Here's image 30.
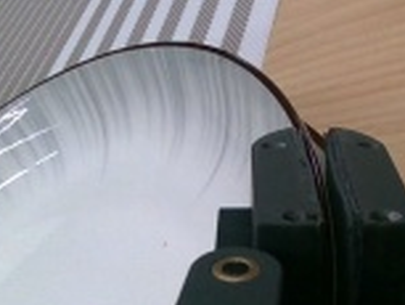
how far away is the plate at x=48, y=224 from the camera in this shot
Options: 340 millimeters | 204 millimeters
204 millimeters
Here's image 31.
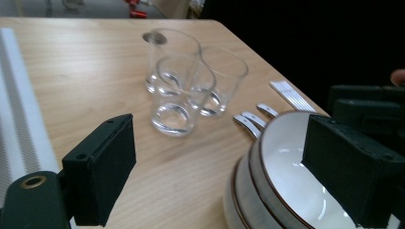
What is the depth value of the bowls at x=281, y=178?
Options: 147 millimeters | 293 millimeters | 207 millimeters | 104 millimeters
207 millimeters
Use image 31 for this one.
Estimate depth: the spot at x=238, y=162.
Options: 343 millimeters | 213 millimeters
213 millimeters
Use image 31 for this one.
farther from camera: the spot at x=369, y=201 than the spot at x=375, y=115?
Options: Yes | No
No
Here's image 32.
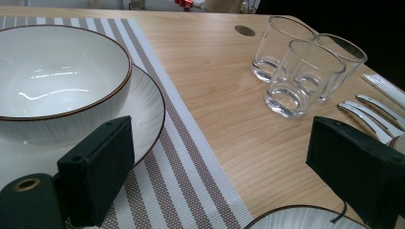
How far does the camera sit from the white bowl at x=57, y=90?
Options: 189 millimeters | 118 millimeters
189 millimeters
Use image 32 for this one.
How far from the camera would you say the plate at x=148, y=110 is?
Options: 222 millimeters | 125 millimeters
222 millimeters
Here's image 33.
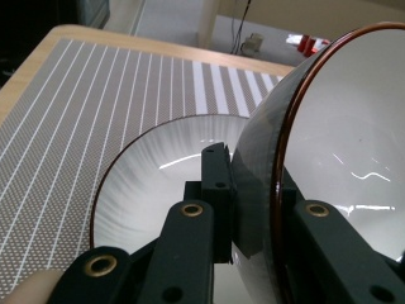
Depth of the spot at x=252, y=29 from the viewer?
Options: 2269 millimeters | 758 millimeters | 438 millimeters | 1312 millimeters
2269 millimeters
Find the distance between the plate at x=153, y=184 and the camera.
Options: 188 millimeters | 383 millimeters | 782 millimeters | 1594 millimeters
188 millimeters
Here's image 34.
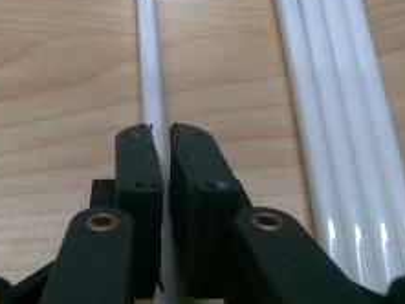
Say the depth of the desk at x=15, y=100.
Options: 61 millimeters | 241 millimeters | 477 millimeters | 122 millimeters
122 millimeters
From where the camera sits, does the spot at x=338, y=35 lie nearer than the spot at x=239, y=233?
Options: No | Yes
No
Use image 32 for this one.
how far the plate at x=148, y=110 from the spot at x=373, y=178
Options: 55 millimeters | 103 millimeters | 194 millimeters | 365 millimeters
194 millimeters
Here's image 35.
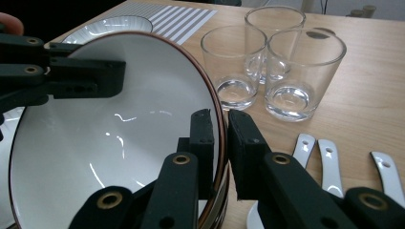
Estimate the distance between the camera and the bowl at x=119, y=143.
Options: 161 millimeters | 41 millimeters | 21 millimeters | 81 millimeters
161 millimeters
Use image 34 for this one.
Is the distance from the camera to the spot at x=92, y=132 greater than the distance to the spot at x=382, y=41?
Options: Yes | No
No
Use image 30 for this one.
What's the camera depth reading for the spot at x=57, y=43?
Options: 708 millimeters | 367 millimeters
367 millimeters
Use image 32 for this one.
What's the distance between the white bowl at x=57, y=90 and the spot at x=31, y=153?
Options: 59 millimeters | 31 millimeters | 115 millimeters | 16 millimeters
59 millimeters
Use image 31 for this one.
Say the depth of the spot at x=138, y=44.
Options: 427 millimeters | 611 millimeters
427 millimeters
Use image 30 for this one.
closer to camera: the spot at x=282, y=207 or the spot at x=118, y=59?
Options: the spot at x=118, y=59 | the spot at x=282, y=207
the spot at x=282, y=207
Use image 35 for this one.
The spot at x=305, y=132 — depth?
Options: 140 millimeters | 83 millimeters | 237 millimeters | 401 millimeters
237 millimeters
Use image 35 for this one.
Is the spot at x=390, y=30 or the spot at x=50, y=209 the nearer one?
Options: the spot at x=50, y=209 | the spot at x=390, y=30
the spot at x=50, y=209
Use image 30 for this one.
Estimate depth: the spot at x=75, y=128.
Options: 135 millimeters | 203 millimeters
203 millimeters
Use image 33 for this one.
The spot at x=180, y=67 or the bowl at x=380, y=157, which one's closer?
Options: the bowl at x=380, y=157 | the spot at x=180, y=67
the bowl at x=380, y=157
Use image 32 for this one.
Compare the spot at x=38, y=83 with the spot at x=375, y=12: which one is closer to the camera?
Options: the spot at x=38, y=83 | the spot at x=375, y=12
the spot at x=38, y=83
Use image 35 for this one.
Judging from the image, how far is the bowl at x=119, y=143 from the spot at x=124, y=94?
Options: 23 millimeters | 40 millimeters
40 millimeters
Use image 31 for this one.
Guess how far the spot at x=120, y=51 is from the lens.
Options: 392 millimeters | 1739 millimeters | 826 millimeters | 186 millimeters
392 millimeters
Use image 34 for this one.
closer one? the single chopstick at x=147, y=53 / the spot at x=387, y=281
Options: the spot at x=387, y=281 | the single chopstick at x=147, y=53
the spot at x=387, y=281
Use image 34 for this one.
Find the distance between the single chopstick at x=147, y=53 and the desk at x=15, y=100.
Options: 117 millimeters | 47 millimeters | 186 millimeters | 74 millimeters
47 millimeters
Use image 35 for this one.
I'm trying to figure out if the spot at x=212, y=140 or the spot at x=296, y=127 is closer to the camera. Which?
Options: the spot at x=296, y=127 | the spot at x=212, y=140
the spot at x=212, y=140
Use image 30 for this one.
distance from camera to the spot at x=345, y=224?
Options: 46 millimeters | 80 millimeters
80 millimeters
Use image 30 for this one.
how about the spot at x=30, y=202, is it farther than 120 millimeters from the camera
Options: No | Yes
Yes
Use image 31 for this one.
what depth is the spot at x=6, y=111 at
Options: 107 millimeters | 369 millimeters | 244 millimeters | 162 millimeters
244 millimeters
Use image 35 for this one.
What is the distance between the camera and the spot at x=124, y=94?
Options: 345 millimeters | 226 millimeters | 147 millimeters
147 millimeters
